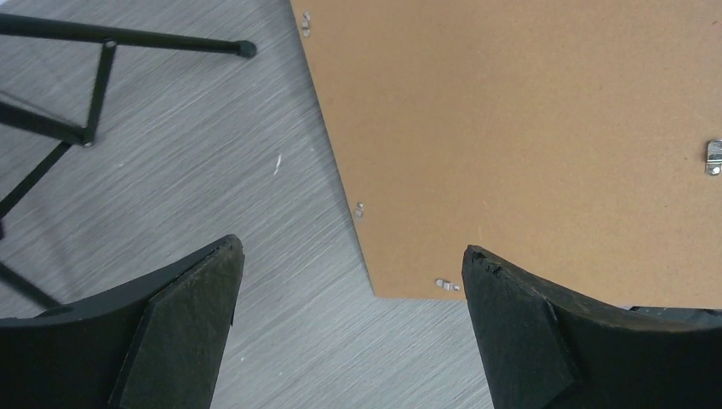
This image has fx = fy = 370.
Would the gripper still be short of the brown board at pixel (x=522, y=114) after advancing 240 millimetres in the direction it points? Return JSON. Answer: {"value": false}
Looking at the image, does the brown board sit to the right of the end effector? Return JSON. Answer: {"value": true}
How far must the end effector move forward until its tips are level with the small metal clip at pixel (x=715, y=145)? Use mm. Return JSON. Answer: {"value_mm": 90}
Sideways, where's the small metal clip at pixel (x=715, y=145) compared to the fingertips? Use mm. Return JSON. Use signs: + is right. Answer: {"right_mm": 222}
